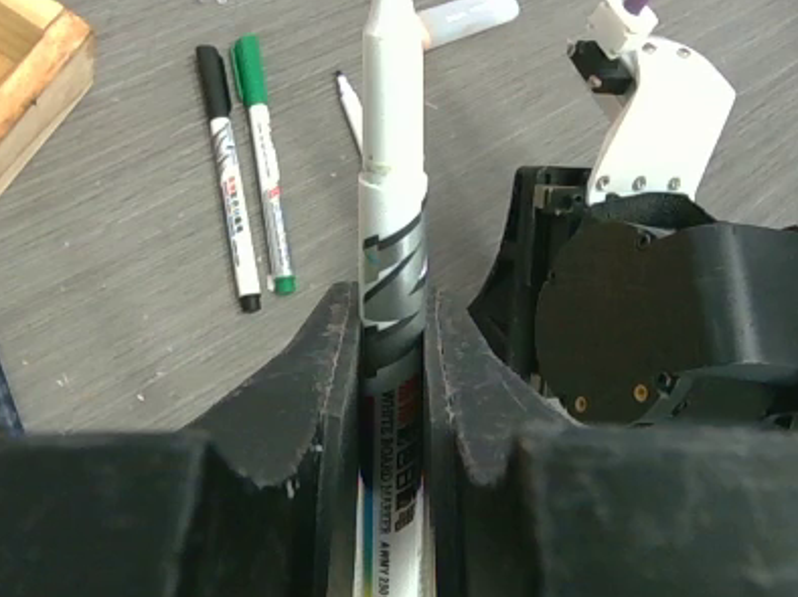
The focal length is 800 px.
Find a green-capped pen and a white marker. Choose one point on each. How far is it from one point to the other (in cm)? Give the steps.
Green-capped pen: at (246, 53), depth ≈ 41.9 cm
White marker: at (215, 88), depth ≈ 40.7 cm
Difference across the image ≈ 2.4 cm
Depth difference = 41.9 - 40.7 = 1.2 cm
Straight-line distance = sqrt(difference across the image^2 + depth difference^2) = sqrt(2.4^2 + 1.2^2) = 2.7 cm
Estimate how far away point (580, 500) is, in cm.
3.6
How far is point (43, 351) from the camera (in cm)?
34.6
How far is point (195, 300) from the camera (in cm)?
37.7
